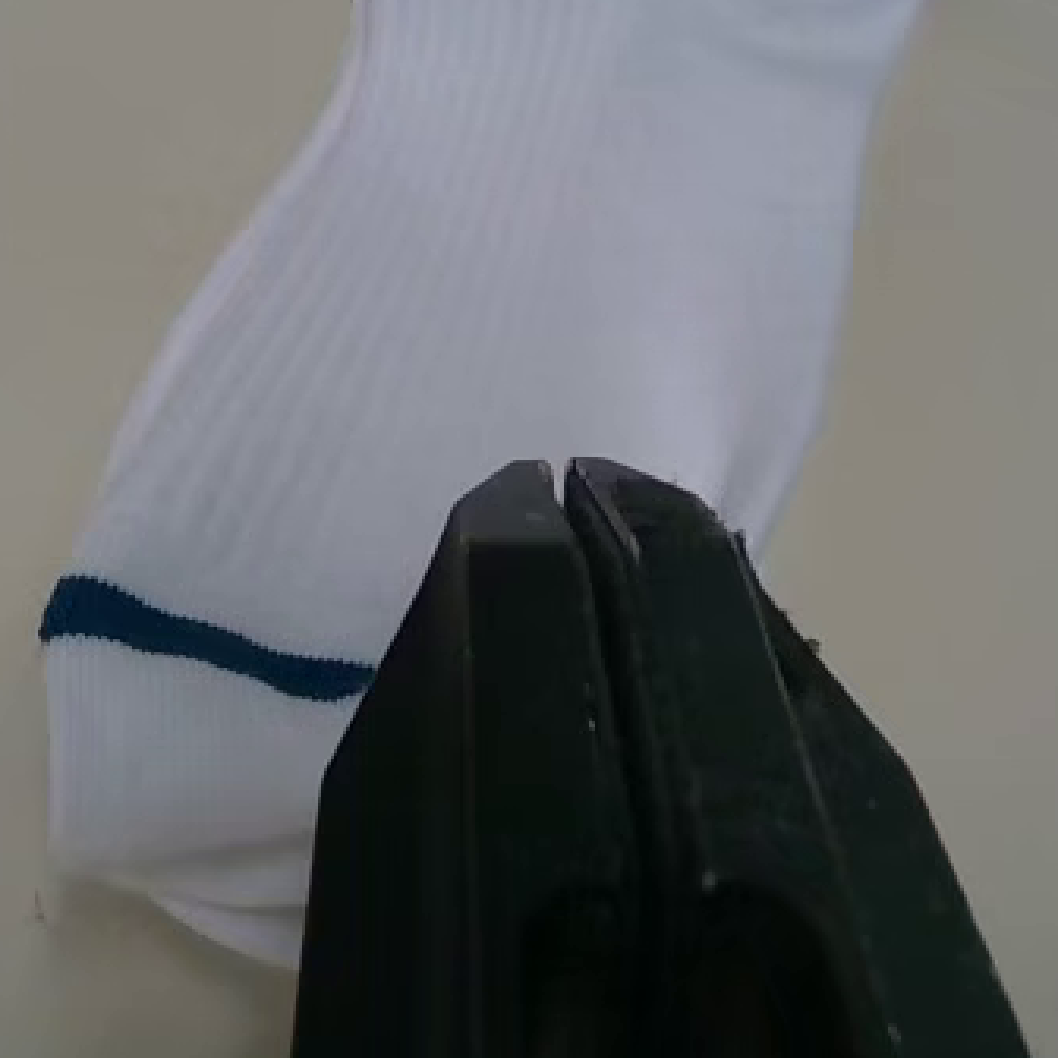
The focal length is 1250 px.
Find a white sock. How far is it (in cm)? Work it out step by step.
Position in the image: (552, 237)
Edge pixels: (222, 258), (781, 504)
Apparent size = √((781 − 222)² + (504 − 258)²) = 611 px
Real size ≈ 8.6 cm
Depth = focal length × real size ÷ apparent size = 1250 × 8.6 ÷ 611 = 17.6 cm
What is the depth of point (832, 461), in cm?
16.5
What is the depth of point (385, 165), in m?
0.197
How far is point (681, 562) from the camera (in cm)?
7.1
